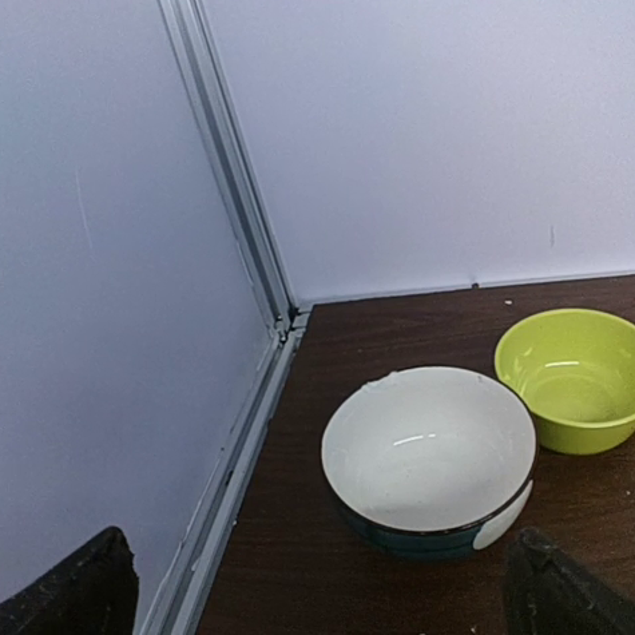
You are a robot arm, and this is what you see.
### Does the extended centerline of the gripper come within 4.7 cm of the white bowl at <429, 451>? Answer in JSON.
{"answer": false}

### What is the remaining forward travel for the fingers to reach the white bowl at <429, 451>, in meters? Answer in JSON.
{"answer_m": 0.145}

